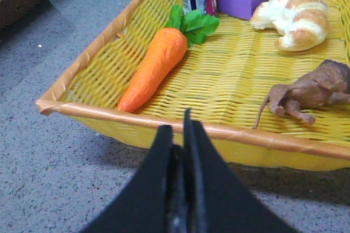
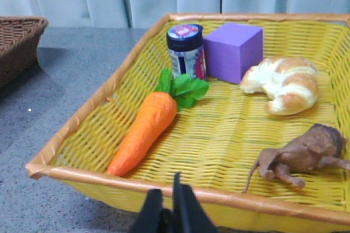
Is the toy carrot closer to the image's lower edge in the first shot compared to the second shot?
No.
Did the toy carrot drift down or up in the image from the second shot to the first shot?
Up.
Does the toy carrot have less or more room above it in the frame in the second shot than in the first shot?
More.
